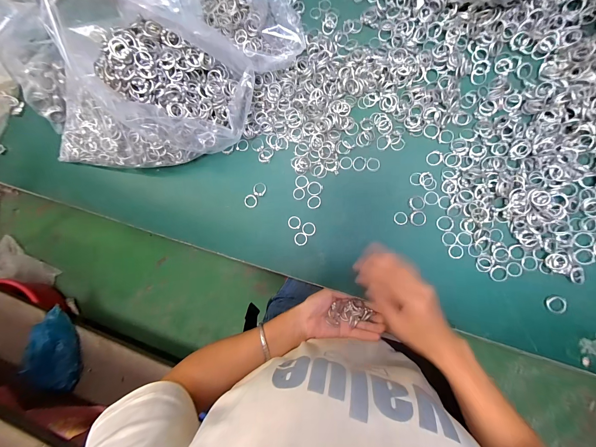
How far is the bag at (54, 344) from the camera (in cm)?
94.1
